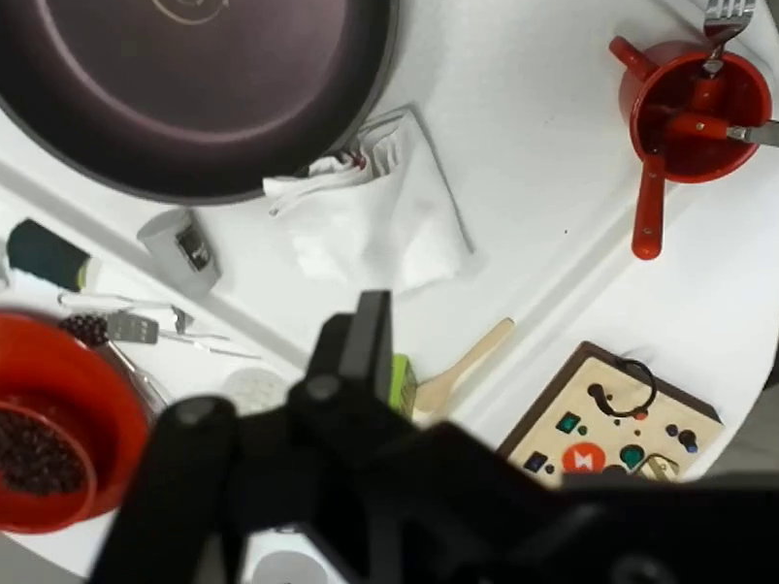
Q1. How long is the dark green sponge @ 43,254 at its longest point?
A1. It comes to about 0.073 m.

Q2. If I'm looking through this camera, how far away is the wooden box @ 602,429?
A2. About 0.642 m from the camera.

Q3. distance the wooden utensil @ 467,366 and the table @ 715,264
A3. Around 0.231 m, point to point.

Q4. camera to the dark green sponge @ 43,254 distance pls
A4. Depth: 0.617 m.

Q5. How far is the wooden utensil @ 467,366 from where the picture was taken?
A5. Roughly 0.639 m.

